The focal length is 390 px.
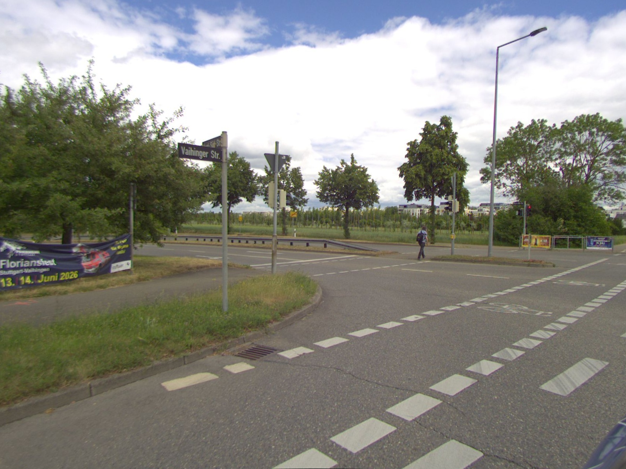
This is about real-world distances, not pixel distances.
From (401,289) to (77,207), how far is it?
9.01 m

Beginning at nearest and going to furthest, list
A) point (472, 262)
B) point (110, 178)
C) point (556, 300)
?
point (556, 300) < point (110, 178) < point (472, 262)

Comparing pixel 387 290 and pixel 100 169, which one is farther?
pixel 100 169

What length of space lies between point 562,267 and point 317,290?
1181 cm

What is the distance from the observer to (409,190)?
3583 cm

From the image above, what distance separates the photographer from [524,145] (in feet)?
134

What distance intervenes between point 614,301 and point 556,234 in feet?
72.9

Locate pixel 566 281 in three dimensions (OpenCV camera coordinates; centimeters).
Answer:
(753, 134, 1144)

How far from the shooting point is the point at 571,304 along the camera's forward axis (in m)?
7.92

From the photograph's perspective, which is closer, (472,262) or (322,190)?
(472,262)

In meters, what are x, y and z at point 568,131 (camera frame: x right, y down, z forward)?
(26.09, -10.14, 39.11)

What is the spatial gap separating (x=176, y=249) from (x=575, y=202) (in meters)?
35.2

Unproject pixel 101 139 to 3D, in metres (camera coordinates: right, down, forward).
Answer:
(-5.95, -2.57, 10.96)

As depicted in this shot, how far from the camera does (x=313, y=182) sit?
42953 mm

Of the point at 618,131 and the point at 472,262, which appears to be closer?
the point at 472,262

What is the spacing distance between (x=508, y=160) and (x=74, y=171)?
3937 centimetres

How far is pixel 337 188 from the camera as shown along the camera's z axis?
4234 centimetres

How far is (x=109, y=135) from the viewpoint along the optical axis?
36.8 ft

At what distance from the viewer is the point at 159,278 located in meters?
11.9

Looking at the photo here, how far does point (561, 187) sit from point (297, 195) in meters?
28.4

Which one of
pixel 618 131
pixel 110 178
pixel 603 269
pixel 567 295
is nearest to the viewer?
pixel 567 295

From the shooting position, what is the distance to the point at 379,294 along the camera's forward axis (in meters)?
9.35

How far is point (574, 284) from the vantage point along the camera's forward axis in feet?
35.3
